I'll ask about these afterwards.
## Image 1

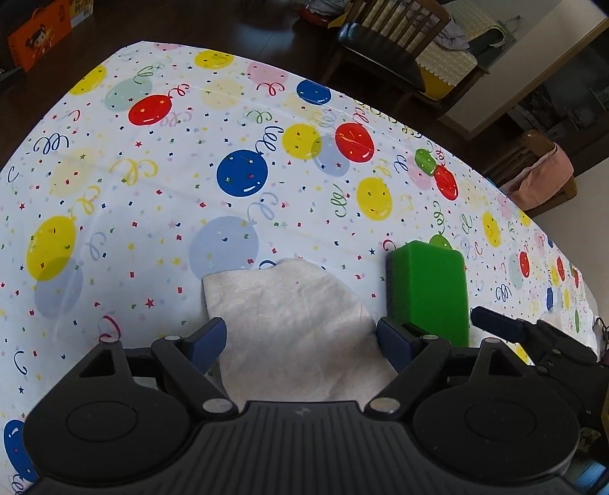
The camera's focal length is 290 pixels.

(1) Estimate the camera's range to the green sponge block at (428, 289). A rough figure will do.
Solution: 20 centimetres or so.
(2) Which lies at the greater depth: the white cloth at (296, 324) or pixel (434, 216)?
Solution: Pixel (434, 216), I'd say.
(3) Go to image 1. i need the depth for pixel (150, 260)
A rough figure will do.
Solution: It's roughly 16 centimetres from the lens.
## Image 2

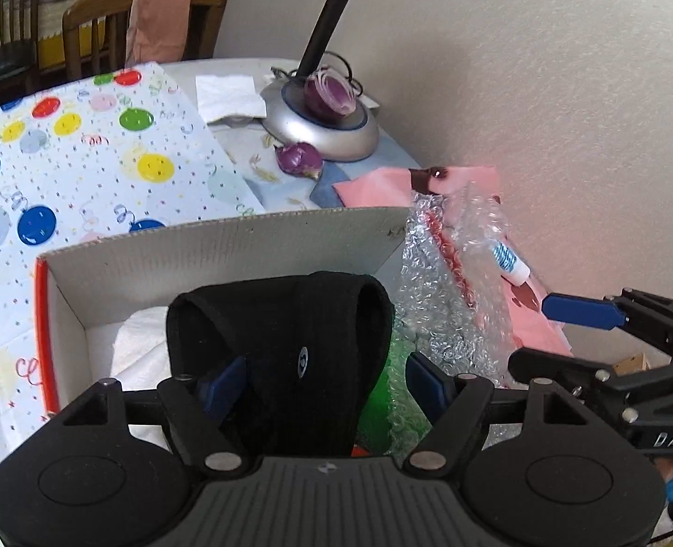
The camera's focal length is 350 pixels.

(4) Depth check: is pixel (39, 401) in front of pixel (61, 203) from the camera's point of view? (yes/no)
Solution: yes
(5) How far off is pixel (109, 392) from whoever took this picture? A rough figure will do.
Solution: That's 8 centimetres.
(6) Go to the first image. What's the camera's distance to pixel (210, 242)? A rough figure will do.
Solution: That's 18 centimetres.
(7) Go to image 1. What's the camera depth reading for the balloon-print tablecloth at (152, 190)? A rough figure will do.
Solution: It's about 18 centimetres away.
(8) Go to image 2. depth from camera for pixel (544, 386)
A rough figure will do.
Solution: It's 9 centimetres away.
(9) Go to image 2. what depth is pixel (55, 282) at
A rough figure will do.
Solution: Close to 15 centimetres.
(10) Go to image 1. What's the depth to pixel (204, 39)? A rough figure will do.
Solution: Maybe 122 centimetres.
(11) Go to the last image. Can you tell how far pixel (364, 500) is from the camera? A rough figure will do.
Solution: Around 5 centimetres.
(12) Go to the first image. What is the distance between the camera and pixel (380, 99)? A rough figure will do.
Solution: Approximately 141 centimetres.
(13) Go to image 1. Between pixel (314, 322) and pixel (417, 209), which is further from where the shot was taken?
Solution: Pixel (417, 209), by depth.
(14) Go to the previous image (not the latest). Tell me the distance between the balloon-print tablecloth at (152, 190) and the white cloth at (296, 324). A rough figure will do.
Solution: The distance is about 13 centimetres.
